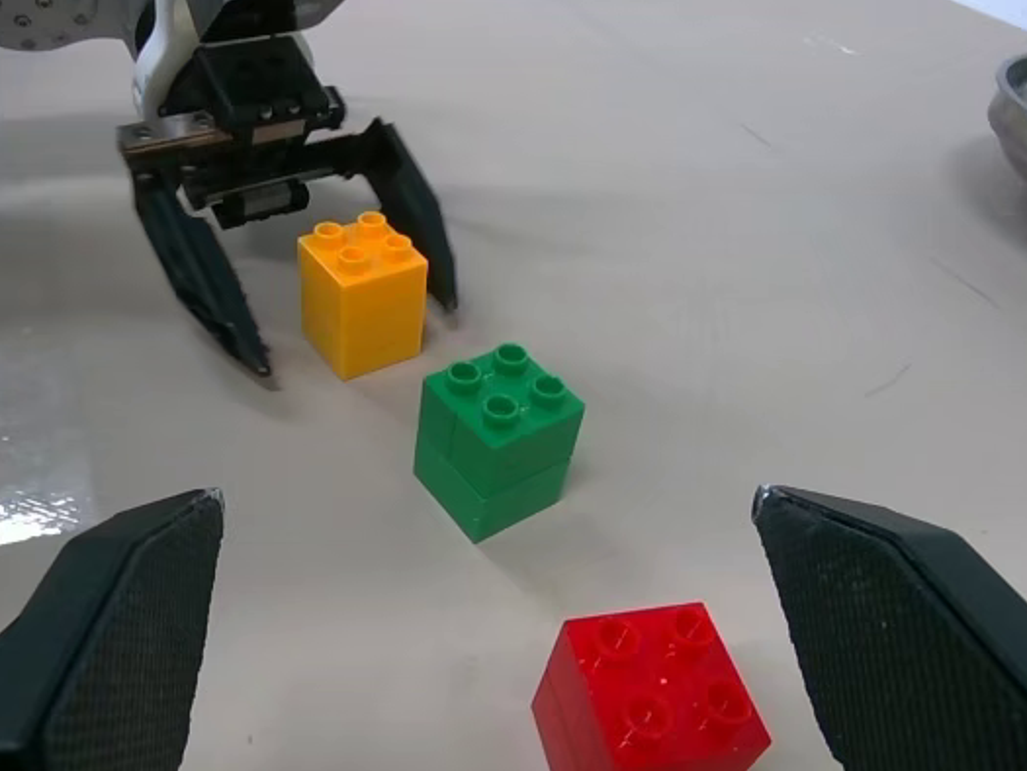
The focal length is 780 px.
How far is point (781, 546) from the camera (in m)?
0.10
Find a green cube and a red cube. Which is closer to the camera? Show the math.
Green cube: pixel (499, 439), depth ≈ 18.4 cm
Red cube: pixel (650, 717), depth ≈ 13.5 cm
Comparison: 13.5 < 18.4
Closer to the camera: red cube
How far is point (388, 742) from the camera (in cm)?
16.5
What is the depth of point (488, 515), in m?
0.20
